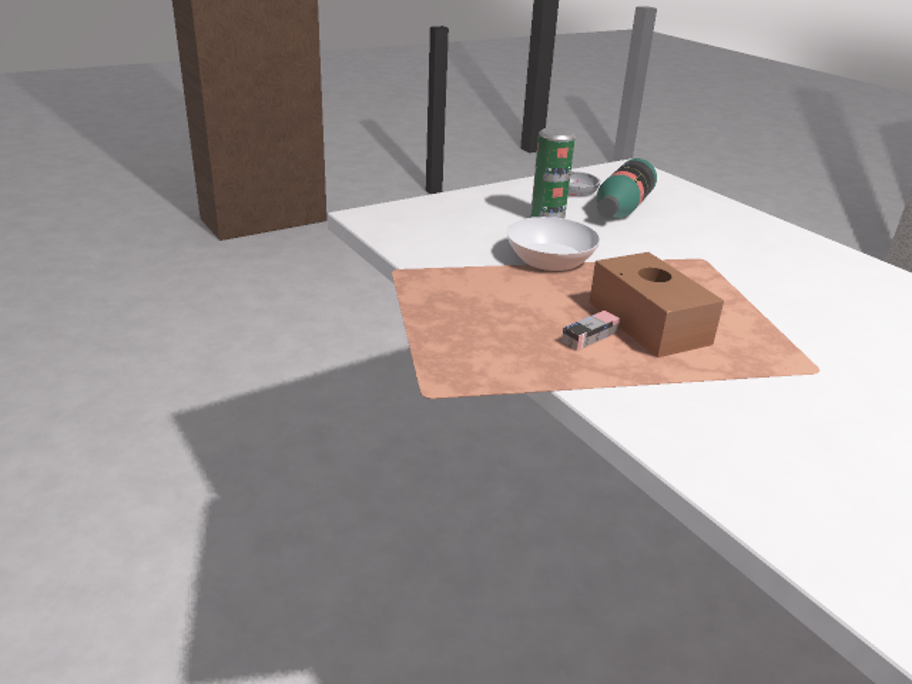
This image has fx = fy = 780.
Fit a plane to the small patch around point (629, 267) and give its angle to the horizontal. approximately 0 degrees
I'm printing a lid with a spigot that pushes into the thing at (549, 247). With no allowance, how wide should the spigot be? approximately 12.3 cm
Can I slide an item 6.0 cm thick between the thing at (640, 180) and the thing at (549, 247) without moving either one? yes
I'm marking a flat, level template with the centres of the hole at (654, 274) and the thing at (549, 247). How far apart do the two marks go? approximately 19.1 cm
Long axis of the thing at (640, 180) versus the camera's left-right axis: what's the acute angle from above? approximately 63 degrees
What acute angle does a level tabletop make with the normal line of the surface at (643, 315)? approximately 0 degrees
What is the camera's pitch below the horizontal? approximately 31 degrees
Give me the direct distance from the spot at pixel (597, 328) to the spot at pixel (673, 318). approximately 8.3 cm
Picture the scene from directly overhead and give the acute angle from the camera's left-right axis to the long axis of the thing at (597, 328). approximately 40 degrees
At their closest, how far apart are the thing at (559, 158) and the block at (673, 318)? approximately 23.4 cm
